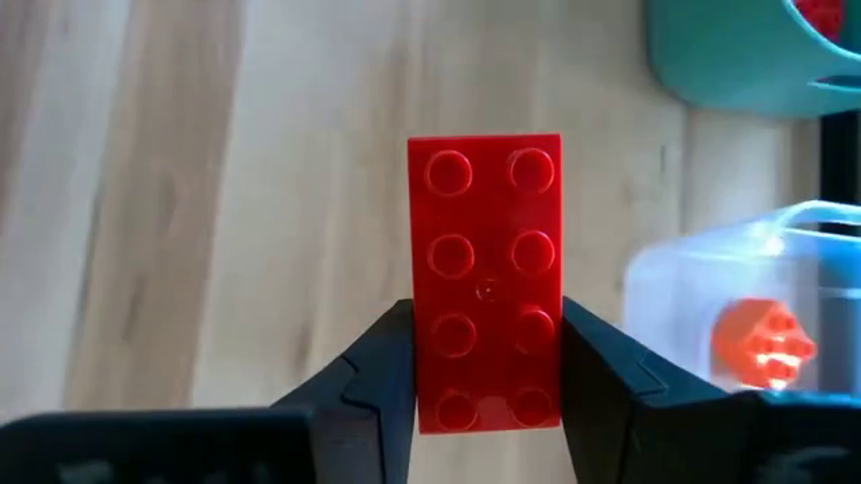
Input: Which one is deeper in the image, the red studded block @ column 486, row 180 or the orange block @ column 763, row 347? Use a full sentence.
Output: Between the orange block @ column 763, row 347 and the red studded block @ column 486, row 180, the greater distance from the camera belongs to the orange block.
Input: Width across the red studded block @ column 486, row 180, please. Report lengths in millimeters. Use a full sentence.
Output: The estimated width of the red studded block @ column 486, row 180 is 29 mm.
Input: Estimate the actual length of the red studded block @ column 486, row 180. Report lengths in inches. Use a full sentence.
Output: The longest side of the red studded block @ column 486, row 180 is approximately 2.4 in.
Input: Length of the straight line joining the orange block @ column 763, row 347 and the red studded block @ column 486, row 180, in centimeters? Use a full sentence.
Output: In the real scene, the orange block @ column 763, row 347 and the red studded block @ column 486, row 180 are separated by 20.1 cm, point to point.
